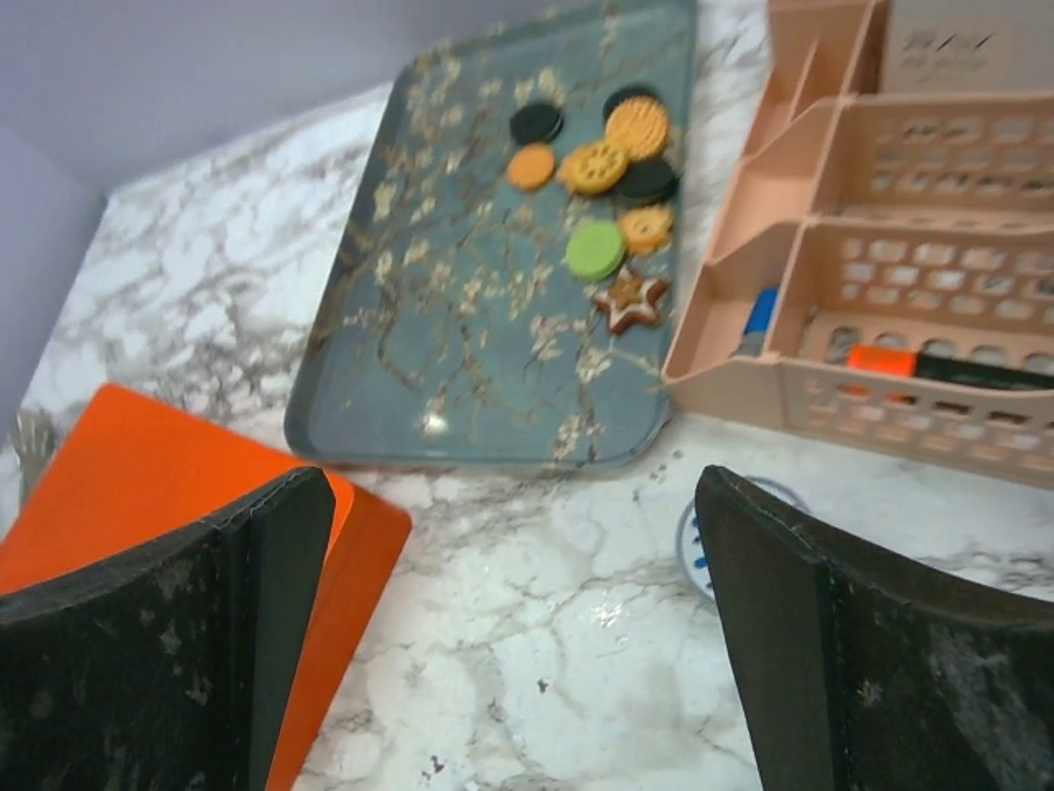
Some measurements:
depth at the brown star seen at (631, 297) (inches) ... 17
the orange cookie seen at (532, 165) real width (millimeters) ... 42
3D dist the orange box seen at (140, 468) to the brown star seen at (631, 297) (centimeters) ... 38
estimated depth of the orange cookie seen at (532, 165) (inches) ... 21
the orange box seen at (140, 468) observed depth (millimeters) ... 480
